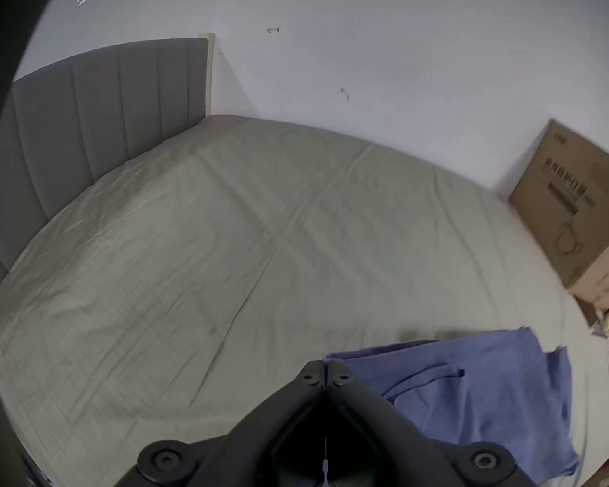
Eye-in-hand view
Query: Check which of point (x=380, y=346) and point (x=502, y=227) is farther from the camera.
Result: point (x=502, y=227)
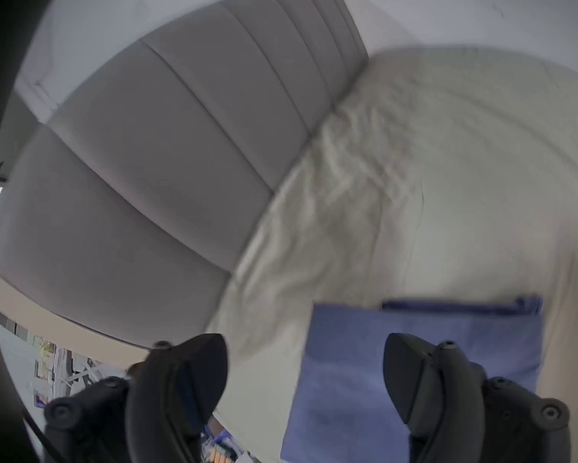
Query: Check which of point (x=462, y=318) and point (x=133, y=299) is farther from the camera.
Result: point (x=133, y=299)
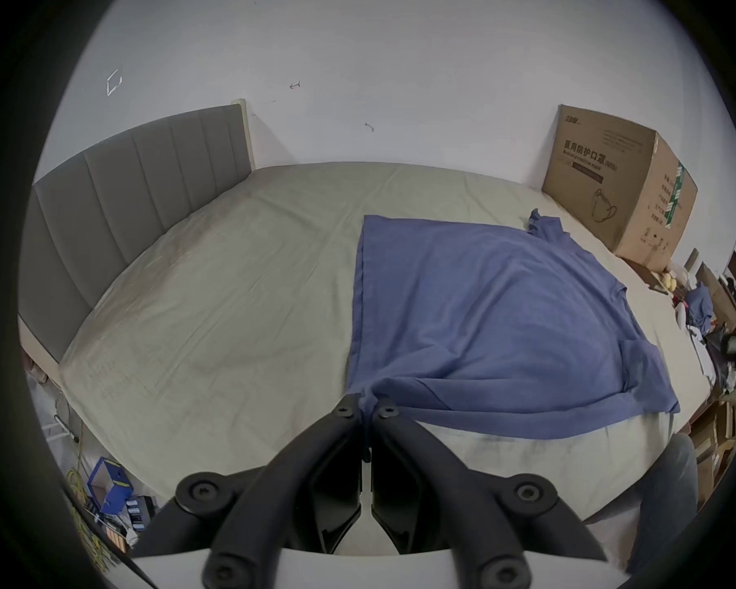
Query: Check which of point (x=491, y=164) and point (x=325, y=444) is farther from the camera.
Result: point (x=491, y=164)
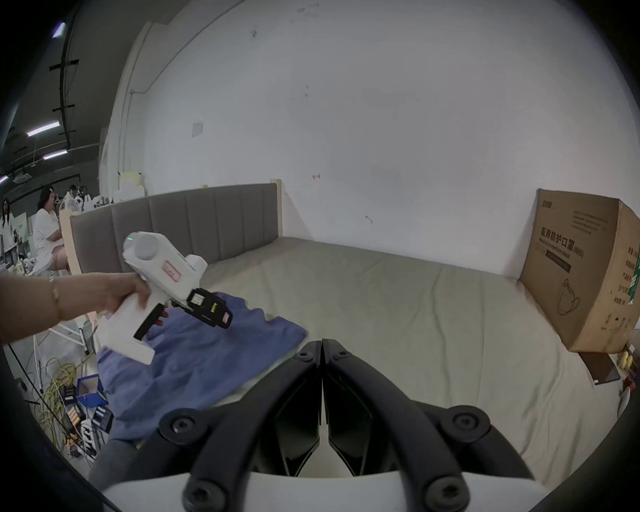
Query: Check which of point (x=203, y=244) and point (x=447, y=358) is farther from the camera.
Result: point (x=203, y=244)
